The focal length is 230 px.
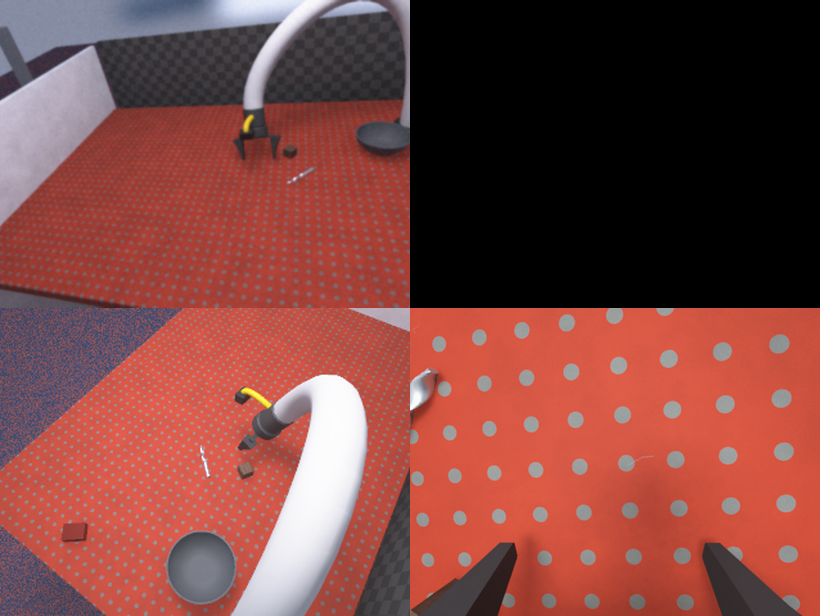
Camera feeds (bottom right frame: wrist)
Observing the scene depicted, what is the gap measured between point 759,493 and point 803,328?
0.246 ft

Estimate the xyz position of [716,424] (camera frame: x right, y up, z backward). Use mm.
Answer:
(48, 18, -113)

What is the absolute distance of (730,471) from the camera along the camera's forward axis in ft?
0.373

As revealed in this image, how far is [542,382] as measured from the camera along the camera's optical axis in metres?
0.120

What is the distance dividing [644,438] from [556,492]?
0.054 metres

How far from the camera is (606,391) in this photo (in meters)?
0.117

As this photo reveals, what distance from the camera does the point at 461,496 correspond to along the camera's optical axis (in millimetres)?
129

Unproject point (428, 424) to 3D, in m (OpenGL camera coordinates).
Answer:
(-0.105, 0.021, -0.128)

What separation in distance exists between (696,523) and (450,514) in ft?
0.440

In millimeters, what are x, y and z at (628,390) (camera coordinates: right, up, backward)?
(6, 35, -116)

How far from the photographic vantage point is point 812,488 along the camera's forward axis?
0.110 meters

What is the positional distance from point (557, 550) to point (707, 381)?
0.375ft

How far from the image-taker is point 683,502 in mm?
117

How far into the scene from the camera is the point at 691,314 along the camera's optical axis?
0.362ft

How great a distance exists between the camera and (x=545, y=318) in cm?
11.8

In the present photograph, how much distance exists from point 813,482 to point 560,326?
14.1 centimetres

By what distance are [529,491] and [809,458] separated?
0.445ft

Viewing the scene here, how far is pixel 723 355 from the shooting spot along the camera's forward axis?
110mm
